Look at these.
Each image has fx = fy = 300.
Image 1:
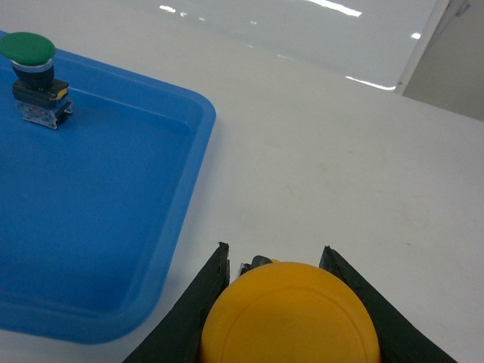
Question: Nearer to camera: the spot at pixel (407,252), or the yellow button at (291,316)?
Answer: Closer: the yellow button at (291,316)

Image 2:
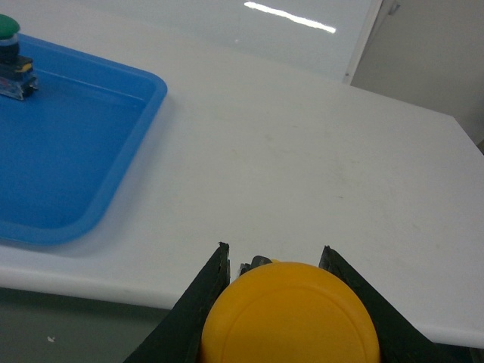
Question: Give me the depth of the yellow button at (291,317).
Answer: It's about 62 millimetres away.

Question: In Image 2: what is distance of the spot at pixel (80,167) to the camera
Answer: About 295 millimetres.

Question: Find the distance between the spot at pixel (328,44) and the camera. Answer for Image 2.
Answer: The spot at pixel (328,44) sits about 592 millimetres away.

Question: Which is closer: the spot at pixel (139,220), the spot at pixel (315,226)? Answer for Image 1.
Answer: It looks like the spot at pixel (139,220) is nearer.

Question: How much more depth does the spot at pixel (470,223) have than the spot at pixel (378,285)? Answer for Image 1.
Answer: Roughly 91 millimetres farther from the camera.

